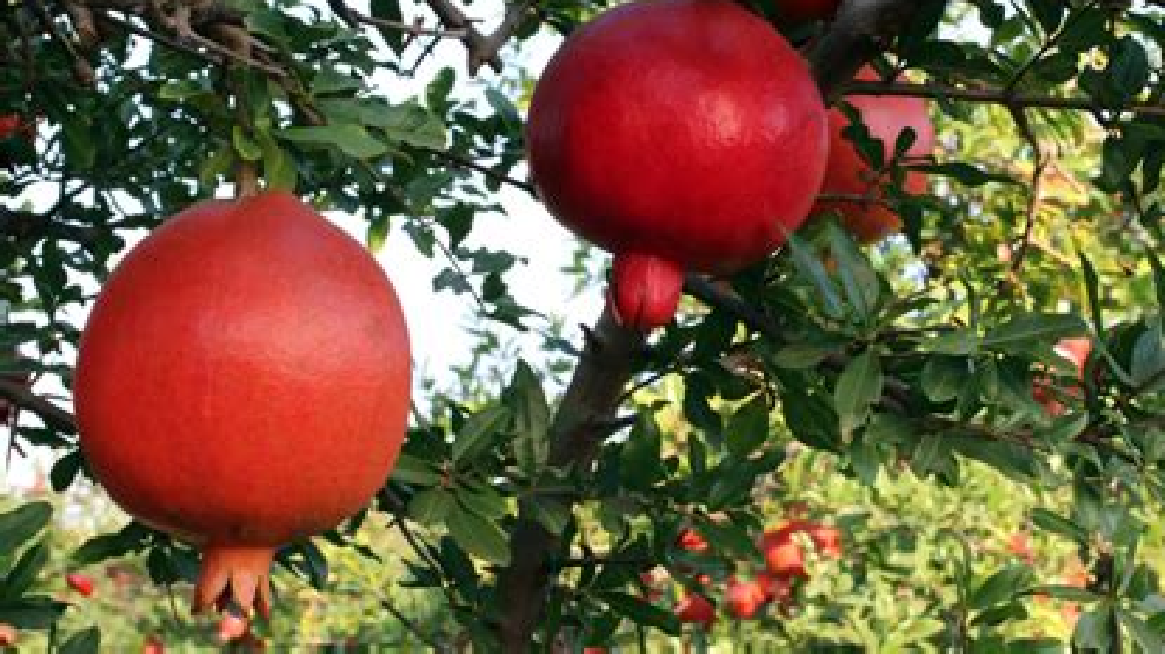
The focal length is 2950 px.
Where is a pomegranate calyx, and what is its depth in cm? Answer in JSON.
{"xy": [234, 579], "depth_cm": 84.1}
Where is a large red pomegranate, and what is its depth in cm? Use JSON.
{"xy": [242, 385], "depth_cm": 79.3}
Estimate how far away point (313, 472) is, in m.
0.806
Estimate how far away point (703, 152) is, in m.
0.869
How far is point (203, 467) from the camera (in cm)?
79.6
